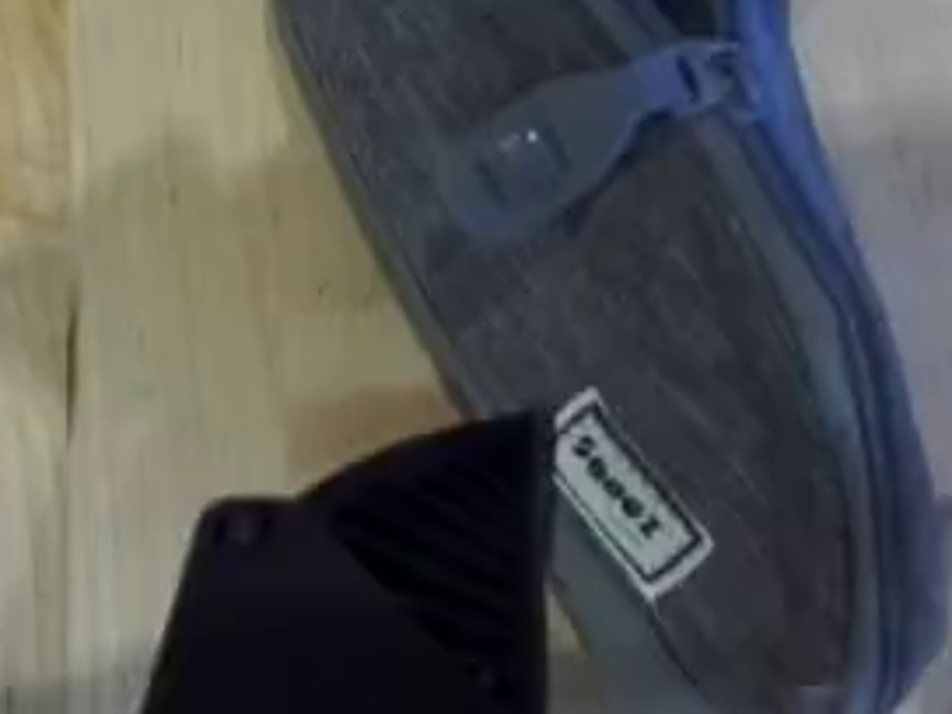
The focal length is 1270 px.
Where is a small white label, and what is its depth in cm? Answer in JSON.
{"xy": [645, 526], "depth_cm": 23.6}
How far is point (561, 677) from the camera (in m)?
0.262
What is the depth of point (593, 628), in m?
0.262
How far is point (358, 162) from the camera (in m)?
0.273
